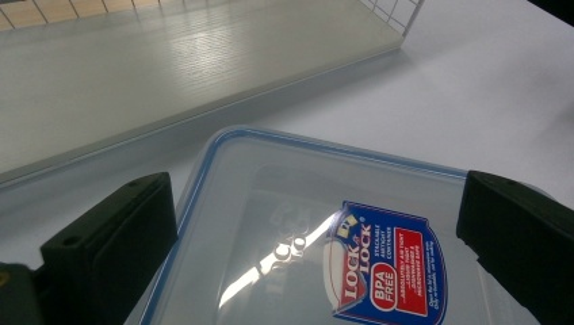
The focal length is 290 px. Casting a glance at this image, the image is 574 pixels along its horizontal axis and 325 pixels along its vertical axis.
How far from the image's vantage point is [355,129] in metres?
0.26

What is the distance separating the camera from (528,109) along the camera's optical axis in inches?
11.79

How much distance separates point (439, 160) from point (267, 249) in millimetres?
166

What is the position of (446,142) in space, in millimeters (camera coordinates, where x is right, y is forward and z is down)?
(143, 263, -18)

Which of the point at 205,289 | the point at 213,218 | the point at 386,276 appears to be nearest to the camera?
the point at 386,276

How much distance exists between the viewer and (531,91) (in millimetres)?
314

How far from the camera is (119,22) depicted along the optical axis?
0.914ft

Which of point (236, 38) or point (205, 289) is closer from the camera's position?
point (205, 289)

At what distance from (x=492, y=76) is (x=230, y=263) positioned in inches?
13.17

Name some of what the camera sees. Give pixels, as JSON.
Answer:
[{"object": "clear blue-rimmed plastic container", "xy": [298, 224]}]

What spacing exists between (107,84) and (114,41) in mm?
55

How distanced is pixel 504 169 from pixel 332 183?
15.8 centimetres

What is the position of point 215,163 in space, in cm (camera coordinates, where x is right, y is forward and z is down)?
(-5.4, 22.4, 0.0)

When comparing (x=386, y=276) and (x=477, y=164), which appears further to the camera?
(x=477, y=164)

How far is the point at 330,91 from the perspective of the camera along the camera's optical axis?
11.02 inches

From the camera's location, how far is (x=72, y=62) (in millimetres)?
245

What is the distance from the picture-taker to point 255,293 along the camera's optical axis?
0.18 m

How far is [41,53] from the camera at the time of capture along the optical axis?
24.6cm
